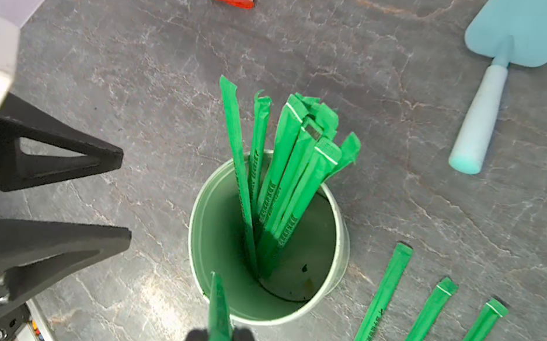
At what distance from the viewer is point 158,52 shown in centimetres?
49.3

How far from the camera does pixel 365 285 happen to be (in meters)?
0.397

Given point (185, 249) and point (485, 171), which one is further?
point (185, 249)

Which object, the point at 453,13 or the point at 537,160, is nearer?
the point at 537,160

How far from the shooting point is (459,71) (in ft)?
1.376

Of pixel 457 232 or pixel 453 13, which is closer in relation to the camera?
pixel 457 232

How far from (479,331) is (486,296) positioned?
2.8 cm

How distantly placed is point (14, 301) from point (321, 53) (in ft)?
1.219

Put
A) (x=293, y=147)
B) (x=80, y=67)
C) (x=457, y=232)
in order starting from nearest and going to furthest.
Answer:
(x=293, y=147)
(x=457, y=232)
(x=80, y=67)

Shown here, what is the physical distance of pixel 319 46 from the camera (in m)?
0.452

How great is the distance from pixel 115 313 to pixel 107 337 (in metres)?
0.025

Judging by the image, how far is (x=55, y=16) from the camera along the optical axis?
0.545 metres

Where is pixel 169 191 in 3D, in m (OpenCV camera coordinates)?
(-0.124, 0.022, 0.452)

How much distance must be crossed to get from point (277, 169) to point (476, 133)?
211 mm

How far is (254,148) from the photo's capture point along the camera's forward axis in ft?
0.867

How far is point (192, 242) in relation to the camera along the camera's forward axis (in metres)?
0.276

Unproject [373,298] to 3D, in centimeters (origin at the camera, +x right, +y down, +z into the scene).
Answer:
(8.8, 10.7, 39.2)

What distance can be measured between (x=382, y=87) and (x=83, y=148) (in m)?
0.317

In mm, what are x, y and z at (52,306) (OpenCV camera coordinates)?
(-266, 152, 452)

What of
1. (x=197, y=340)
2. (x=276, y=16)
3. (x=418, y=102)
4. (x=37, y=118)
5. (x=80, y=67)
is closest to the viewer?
(x=197, y=340)

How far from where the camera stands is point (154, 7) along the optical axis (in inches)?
20.01

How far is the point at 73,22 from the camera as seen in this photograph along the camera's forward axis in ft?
1.752

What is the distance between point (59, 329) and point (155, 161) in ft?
0.702
